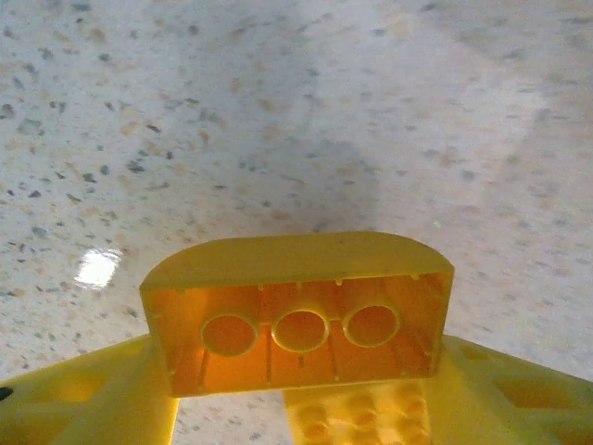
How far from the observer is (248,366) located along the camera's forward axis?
0.087 meters

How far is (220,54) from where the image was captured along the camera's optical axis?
0.281 ft

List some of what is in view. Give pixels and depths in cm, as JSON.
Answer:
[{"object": "yellow lego", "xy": [296, 278], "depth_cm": 7.4}]

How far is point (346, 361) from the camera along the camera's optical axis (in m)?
0.086

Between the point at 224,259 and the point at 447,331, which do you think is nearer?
the point at 224,259

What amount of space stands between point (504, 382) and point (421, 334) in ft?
0.069

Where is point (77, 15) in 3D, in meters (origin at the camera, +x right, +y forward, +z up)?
(-0.048, 0.079, 0.046)

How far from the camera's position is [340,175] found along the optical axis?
102mm

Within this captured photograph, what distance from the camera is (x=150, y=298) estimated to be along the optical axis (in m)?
0.074

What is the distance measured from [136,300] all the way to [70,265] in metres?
0.021

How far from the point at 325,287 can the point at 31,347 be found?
0.097 metres

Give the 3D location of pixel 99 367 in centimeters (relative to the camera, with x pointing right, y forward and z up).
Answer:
(-3.9, 7.1, -2.9)

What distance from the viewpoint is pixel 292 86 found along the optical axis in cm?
9.1

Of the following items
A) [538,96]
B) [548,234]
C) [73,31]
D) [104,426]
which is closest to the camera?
[104,426]

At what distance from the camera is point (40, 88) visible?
0.273ft

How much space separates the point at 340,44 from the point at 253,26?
2.1 cm

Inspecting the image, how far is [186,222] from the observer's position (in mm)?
102
